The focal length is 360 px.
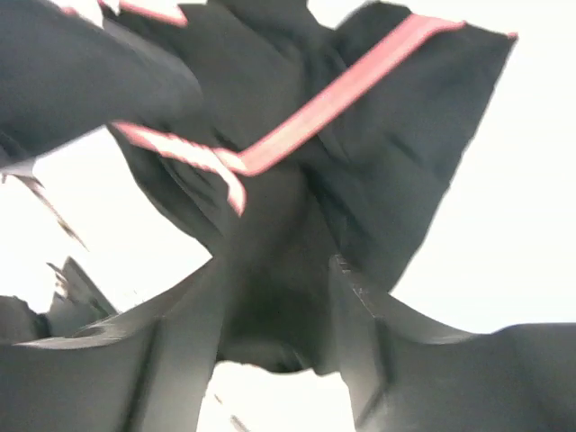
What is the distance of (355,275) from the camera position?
0.383ft

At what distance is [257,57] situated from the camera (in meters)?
0.28

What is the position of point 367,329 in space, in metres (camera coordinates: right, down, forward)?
(0.017, 0.024, 0.077)

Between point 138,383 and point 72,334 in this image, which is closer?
point 138,383

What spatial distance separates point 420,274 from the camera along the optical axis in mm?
238

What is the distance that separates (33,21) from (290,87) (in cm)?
17.6

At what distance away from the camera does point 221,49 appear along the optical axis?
0.28 m

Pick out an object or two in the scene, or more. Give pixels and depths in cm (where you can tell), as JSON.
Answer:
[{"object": "hanger", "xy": [333, 98]}, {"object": "trousers", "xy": [406, 152], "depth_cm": 22.1}]

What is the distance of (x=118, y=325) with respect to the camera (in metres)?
0.08

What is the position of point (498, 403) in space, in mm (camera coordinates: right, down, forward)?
(21, 18, 35)

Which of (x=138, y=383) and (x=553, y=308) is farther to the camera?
(x=553, y=308)

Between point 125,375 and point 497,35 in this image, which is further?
point 497,35

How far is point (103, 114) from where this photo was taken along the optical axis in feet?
0.46

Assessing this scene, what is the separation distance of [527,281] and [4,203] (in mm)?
679

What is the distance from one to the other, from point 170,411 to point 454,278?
0.20 metres

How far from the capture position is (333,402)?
0.27m

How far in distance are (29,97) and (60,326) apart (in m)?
0.34

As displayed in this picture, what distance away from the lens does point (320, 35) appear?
0.27 metres
